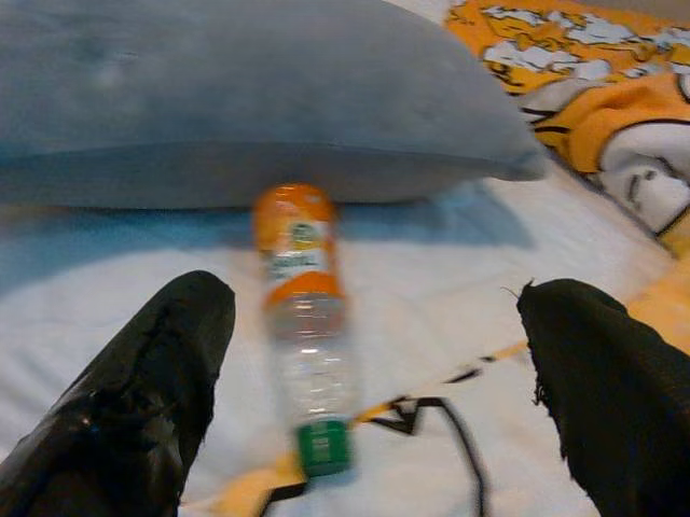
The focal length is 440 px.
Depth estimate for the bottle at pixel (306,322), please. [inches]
approximately 10.3 in
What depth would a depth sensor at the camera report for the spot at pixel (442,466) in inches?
approximately 9.1 in
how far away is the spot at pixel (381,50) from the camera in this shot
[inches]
approximately 11.6 in
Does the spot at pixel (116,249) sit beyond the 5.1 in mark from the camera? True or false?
true
